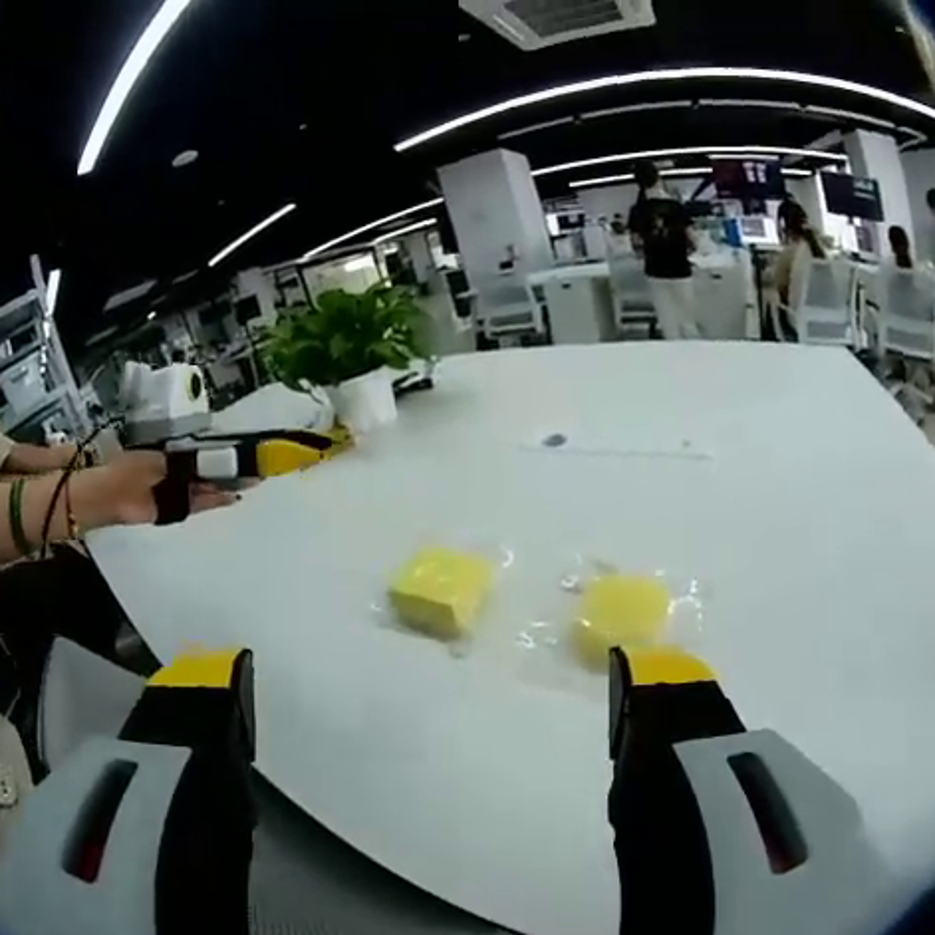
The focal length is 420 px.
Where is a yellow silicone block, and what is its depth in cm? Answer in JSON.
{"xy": [441, 584], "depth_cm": 38.7}
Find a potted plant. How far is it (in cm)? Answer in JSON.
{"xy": [336, 346], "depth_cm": 75.4}
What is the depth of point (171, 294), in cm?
497.4
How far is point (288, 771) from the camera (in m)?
0.274
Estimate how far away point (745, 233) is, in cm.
209.7
